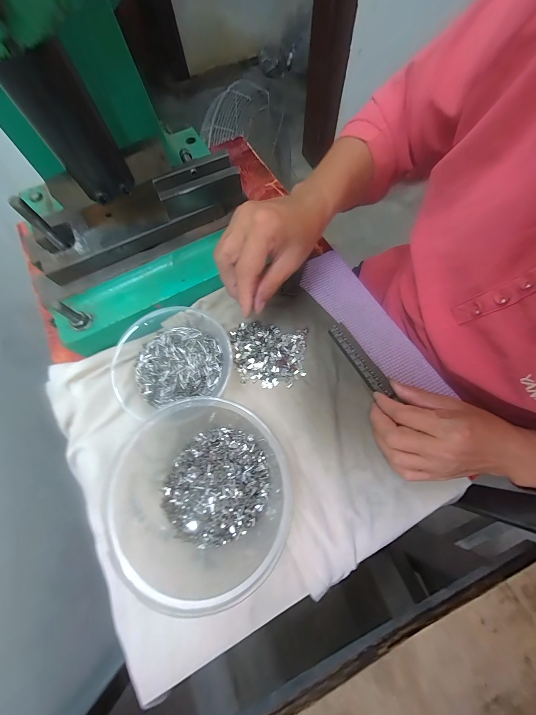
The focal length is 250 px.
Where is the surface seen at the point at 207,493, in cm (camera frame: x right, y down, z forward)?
(-5.6, 12.8, 23.5)

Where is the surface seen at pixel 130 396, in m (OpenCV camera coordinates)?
(-0.158, 0.045, 0.288)

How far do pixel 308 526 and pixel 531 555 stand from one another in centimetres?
18.2

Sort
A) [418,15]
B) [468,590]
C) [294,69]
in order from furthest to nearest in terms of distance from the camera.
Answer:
1. [294,69]
2. [418,15]
3. [468,590]

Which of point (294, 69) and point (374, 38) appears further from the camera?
point (294, 69)

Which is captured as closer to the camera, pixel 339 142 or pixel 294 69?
pixel 339 142

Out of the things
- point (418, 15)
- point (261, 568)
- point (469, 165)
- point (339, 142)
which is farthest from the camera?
point (418, 15)

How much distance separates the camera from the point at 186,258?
28.9 centimetres

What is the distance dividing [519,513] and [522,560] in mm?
68

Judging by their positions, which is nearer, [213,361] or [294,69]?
[213,361]

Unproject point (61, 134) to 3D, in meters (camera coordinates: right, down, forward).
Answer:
(-0.162, -0.174, 0.196)

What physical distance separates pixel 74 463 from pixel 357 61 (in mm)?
1654

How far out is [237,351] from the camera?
293 millimetres

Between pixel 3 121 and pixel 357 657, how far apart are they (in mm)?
574

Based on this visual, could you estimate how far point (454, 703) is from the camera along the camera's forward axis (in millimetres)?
177

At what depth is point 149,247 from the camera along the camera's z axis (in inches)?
11.18

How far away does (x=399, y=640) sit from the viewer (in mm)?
189

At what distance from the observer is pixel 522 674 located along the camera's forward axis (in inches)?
7.01

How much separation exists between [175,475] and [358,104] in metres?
1.625

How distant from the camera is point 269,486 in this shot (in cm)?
24.6

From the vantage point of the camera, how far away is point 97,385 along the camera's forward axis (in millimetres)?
282

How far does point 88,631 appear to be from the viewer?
1.174ft

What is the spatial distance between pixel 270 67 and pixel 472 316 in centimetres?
279.5
